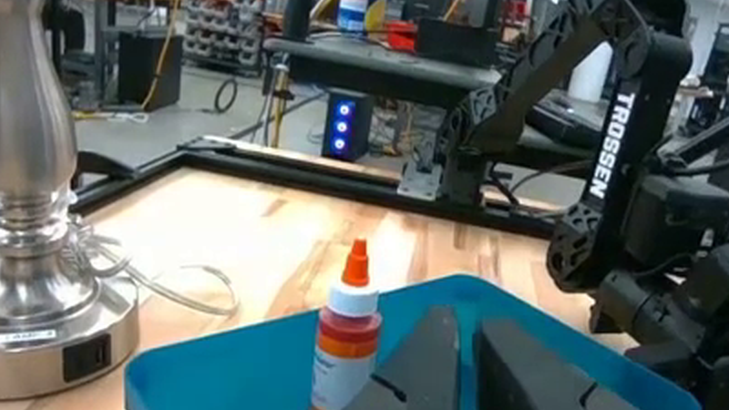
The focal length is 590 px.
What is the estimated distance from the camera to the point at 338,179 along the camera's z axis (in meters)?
0.920

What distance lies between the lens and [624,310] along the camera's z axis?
45.0 cm

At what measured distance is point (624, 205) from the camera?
47.7 centimetres

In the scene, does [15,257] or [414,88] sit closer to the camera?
[15,257]

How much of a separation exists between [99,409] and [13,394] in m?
0.051

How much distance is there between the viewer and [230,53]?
4.934 meters

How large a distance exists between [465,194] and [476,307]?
0.457 m

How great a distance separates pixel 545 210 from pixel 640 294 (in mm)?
490

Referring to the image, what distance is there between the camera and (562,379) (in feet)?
0.241

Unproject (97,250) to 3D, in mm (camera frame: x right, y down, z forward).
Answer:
(-199, 35, 461)

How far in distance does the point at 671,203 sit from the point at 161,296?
442mm

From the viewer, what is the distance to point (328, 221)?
0.794 m

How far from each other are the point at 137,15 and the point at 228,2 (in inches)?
30.30

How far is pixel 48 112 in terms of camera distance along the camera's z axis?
371 mm

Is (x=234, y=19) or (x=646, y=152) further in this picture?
(x=234, y=19)

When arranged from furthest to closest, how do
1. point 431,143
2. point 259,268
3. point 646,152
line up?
point 431,143 → point 259,268 → point 646,152

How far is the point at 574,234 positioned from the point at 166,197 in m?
0.518

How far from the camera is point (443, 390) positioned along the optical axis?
0.070 meters

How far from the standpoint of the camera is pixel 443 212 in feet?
2.871

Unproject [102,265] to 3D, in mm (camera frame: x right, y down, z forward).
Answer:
(-195, 46, 460)

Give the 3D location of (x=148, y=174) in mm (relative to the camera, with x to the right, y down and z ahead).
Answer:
(-287, -40, 823)

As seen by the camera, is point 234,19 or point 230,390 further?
point 234,19

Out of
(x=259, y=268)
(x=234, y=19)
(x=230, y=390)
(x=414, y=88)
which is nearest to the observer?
(x=230, y=390)
